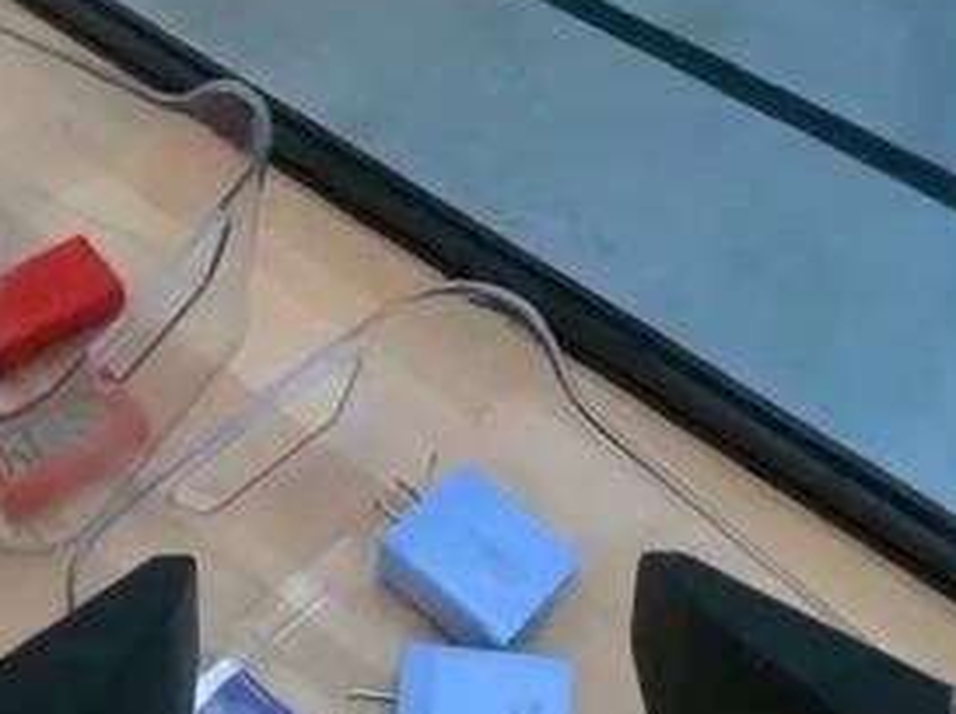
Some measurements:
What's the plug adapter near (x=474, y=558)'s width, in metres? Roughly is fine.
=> around 0.06 m
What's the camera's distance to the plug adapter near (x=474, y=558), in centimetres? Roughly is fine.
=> around 39 cm
